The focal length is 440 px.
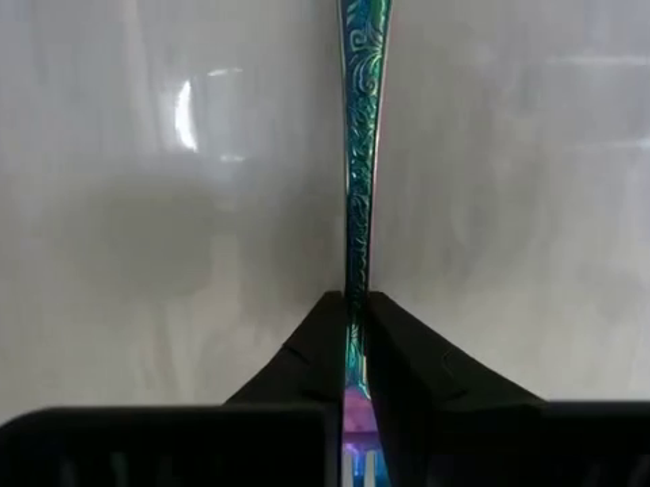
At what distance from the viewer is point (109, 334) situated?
0.386 feet

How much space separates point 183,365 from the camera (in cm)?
12.1

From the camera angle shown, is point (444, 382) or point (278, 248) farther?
point (278, 248)

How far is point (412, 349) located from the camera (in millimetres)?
76

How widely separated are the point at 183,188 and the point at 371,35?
0.056 metres

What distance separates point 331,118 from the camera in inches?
4.14

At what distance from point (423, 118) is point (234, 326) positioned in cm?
7.2

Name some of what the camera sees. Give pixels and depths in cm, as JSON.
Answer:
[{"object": "iridescent fork", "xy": [359, 149], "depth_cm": 10.1}]

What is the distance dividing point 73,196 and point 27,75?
0.029 meters

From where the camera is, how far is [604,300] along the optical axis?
4.87 inches

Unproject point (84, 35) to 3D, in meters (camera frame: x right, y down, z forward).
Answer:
(-0.053, -0.046, 0.097)

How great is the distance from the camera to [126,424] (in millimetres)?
34

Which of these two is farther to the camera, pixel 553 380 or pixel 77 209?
pixel 553 380

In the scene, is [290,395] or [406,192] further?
[406,192]

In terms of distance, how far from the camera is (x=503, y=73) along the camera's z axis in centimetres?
10.4

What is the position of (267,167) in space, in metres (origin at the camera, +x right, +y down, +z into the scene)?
(-0.014, -0.019, 0.108)

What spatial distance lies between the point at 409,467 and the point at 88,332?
0.090m

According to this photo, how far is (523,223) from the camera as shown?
11.6cm
